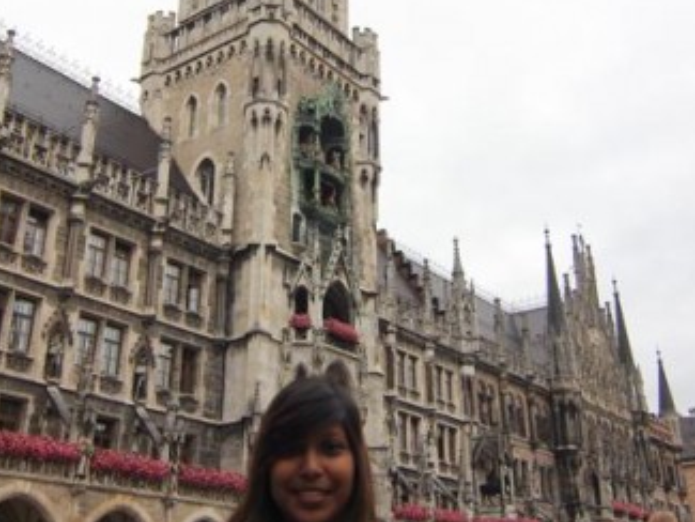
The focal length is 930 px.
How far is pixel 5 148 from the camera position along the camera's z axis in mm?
28096

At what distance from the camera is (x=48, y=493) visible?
80.2 ft

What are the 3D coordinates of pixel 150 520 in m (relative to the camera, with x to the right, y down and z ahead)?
(-5.60, 7.30, 26.86)

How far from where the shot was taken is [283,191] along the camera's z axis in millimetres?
37044

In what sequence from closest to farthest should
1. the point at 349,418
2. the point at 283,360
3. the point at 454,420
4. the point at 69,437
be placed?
the point at 349,418 < the point at 69,437 < the point at 283,360 < the point at 454,420

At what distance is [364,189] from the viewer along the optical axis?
41.4m

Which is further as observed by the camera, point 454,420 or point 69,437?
point 454,420

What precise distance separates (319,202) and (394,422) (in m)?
10.3

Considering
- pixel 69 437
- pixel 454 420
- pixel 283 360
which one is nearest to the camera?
pixel 69 437

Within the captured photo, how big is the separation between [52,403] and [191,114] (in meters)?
17.1

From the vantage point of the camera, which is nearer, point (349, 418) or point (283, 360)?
point (349, 418)

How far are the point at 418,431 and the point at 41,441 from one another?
22.3m

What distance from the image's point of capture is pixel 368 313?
1538 inches

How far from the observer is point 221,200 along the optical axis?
3673cm

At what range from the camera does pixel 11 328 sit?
89.1 ft

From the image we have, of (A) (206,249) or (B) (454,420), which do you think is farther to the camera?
(B) (454,420)

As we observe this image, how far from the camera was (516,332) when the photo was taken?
5984 centimetres

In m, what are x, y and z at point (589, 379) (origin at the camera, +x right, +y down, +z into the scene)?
(14.81, 7.18, 58.60)

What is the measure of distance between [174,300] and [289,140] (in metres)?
8.94

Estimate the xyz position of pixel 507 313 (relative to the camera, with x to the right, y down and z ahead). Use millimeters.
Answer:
(10693, 3395, 63240)

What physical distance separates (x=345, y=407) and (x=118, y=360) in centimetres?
2854

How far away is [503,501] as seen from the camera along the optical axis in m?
45.5

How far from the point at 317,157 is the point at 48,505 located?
19.4 meters
